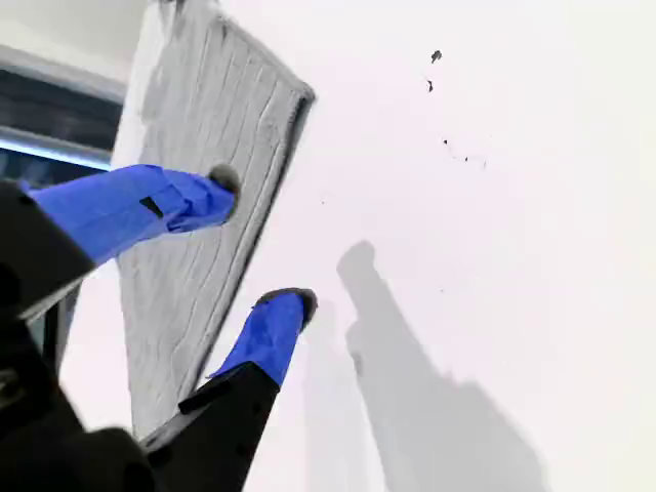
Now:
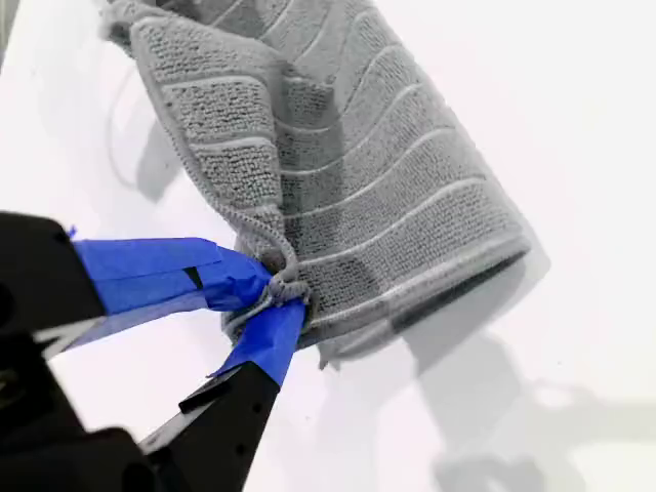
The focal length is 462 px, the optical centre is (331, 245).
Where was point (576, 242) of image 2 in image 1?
[321, 55]
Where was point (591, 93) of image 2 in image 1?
out of view
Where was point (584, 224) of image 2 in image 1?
[326, 36]
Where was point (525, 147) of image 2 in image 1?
out of view
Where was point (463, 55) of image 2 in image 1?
out of view
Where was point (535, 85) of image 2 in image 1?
out of view
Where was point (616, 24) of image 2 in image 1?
out of view
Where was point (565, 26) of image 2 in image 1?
out of view
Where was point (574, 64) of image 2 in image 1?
out of view
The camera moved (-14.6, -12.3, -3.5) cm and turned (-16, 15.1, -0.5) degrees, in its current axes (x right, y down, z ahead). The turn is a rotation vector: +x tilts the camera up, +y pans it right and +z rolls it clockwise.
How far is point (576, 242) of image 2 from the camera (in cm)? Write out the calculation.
Same point in image 1: (321, 55)
Lens distortion: small
Corrected for the turn = (321, 55) rotated by (16, -15.1, 0.5) degrees = (184, -136)
Parallax in x = 184 - 576 = -392 px
Pixels from centre = 184 - 331 = -147 px
Depth = (focal length * move right - pixels from centre * move ahead) / parallax = (462 * (-14.6) - (-147) * (-3.5)) / (-392) = (-6745.2 - 514.5) / (-392) = -7259.7 / (-392) = 18.5 cm
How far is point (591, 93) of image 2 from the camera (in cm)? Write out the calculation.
Same point in image 1: out of view, so can't triangulate
Depth ≈ 18.2 cm
